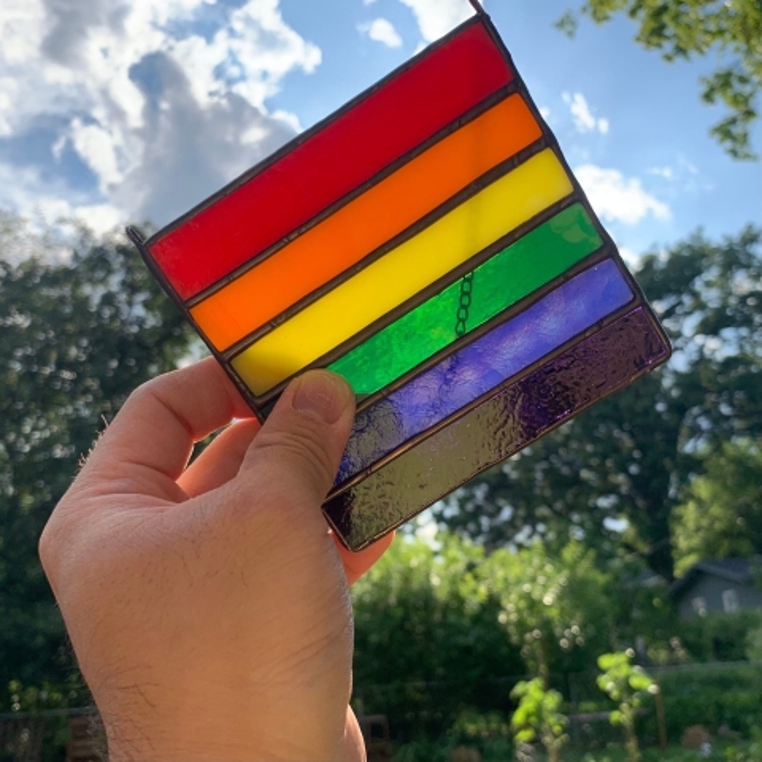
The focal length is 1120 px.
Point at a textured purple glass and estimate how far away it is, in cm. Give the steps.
Position in the image: (496, 429)
Edge pixels: (334, 527), (658, 330)
Size in pixels = √((658 − 334)² + (527 − 330)²) = 379 px
Actual size ≈ 12.1 cm
Depth = focal length × actual size / size in pixels = 1120 × 12.1 / 379 = 35.8 cm
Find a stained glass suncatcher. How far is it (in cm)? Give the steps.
Position in the image: (415, 280)
Edge pixels: (134, 232), (667, 346)
Size in pixels = √((667 − 134)² + (346 − 232)²) = 545 px
Actual size ≈ 16.9 cm
Depth = focal length × actual size / size in pixels = 1120 × 16.9 / 545 = 34.7 cm
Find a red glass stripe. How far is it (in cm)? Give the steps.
Position in the image: (332, 162)
Edge pixels: (167, 277), (497, 48)
Size in pixels = √((497 − 167)² + (277 − 48)²) = 402 px
Actual size ≈ 12.0 cm
Depth = focal length × actual size / size in pixels = 1120 × 12.0 / 402 = 33.4 cm
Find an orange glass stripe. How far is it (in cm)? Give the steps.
Position in the image: (365, 223)
Edge pixels: (203, 330), (531, 115)
Size in pixels = √((531 − 203)² + (330 − 115)²) = 392 px
Actual size ≈ 11.9 cm
Depth = focal length × actual size / size in pixels = 1120 × 11.9 / 392 = 34.0 cm
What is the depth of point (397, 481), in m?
0.358
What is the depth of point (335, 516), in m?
0.360
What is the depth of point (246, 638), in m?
0.314
